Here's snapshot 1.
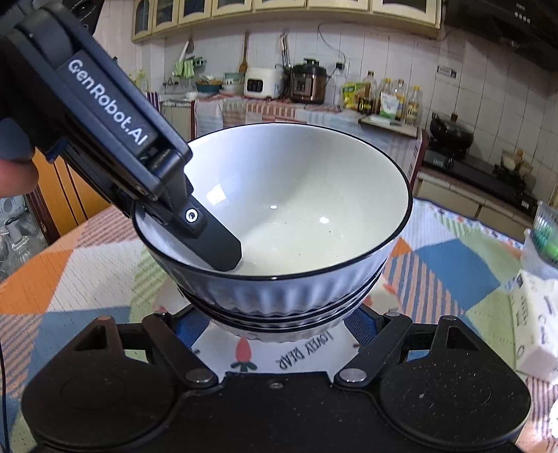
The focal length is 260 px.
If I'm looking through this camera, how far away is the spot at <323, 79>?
128.5 centimeters
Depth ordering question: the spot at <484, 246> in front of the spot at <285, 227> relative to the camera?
No
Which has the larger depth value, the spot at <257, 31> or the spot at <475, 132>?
The spot at <257, 31>
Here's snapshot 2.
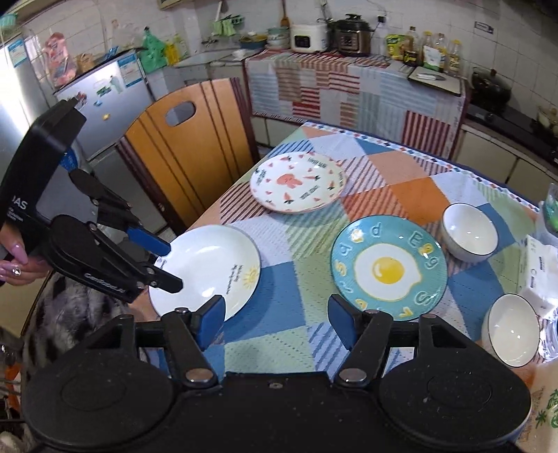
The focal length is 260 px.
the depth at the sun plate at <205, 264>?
45.8 centimeters
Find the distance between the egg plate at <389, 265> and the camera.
40.2 centimeters
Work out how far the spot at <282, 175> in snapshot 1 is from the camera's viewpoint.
14.9 centimeters
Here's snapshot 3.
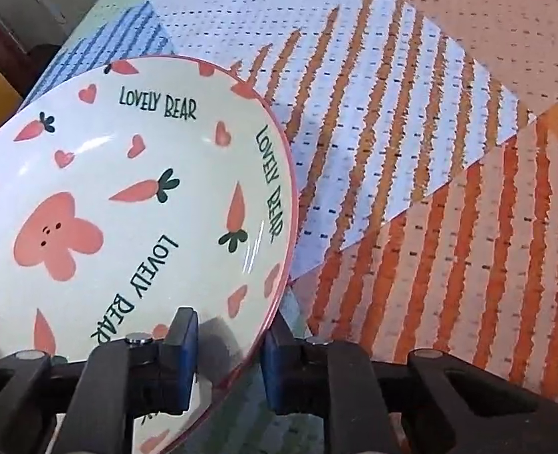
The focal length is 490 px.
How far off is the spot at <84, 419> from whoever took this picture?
6.7 centimeters
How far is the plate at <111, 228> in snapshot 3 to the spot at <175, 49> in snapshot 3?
12.5 centimeters
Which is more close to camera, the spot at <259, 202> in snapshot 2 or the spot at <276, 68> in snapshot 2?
The spot at <259, 202> in snapshot 2
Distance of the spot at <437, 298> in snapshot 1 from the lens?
26.6 centimeters
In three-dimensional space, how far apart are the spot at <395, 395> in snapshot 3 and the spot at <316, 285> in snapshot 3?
9.0 centimeters
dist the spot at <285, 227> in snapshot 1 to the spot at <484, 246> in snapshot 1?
42.3 centimeters
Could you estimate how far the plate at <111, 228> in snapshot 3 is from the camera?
21.2 centimeters
